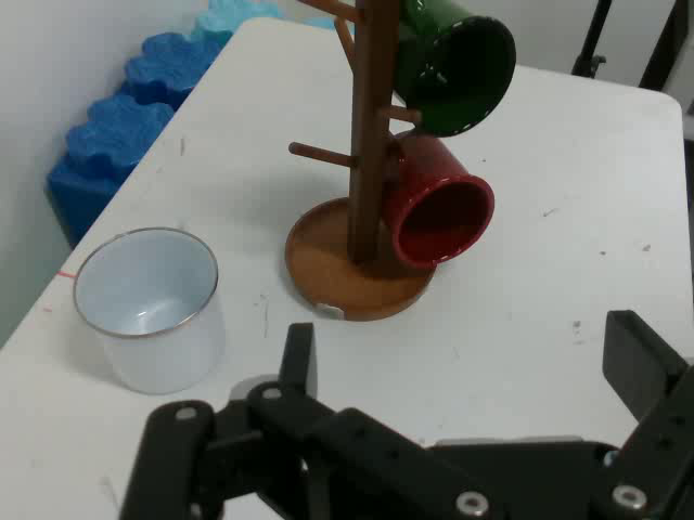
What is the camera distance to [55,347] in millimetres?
577

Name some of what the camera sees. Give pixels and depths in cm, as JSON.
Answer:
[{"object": "green mug", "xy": [451, 59], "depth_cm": 51.1}, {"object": "white enamel mug", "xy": [150, 308], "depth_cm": 58.6}, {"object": "brown wooden mug tree", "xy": [368, 142], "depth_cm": 50.5}, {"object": "red mug", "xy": [433, 211], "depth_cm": 62.8}]

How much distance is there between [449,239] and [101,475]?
35.2cm

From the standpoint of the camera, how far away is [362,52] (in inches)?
17.70

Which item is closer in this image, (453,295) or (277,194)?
(453,295)

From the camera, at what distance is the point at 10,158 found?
0.734 m

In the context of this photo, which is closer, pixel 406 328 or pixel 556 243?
pixel 406 328

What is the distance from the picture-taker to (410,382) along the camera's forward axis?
22.29 inches

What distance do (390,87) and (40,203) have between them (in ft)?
1.706

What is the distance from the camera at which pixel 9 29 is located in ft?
2.274

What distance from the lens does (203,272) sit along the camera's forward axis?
0.546 meters

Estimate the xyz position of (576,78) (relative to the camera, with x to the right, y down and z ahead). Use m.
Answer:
(0.299, -0.237, 0.865)

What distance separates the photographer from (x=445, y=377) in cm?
57.1

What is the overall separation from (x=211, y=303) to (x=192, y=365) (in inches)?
2.49

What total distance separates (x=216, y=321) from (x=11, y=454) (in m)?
0.188

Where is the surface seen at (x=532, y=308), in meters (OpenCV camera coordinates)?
(0.175, 0.046, 0.620)

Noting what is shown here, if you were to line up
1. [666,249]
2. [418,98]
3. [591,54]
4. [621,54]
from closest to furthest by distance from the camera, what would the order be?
[418,98]
[666,249]
[591,54]
[621,54]

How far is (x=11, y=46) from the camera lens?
0.700 meters
